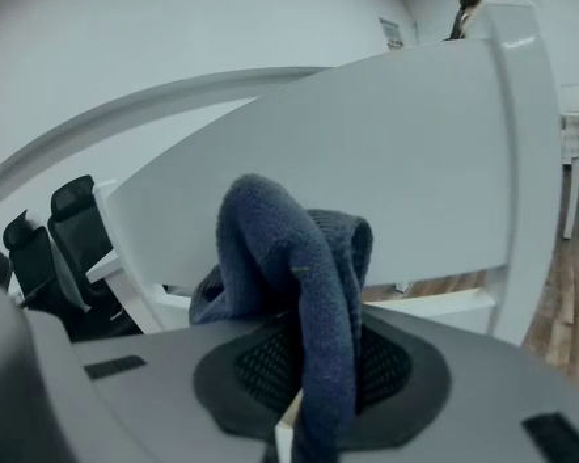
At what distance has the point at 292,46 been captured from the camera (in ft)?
3.614

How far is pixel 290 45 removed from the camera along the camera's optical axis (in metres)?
1.093

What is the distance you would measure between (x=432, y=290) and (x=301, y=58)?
1724 mm

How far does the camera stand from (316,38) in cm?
114.4

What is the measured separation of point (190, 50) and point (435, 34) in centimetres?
278.4

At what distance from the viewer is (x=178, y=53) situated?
87.4cm

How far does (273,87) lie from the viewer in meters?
1.257

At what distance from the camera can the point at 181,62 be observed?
2.946 ft

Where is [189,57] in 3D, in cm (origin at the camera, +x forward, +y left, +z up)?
(90.4, 65.8, 98.9)

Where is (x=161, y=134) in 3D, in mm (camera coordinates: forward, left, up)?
(1084, 812, 561)

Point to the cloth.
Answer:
(303,265)

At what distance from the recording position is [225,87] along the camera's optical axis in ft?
3.757

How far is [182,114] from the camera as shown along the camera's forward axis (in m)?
1.099
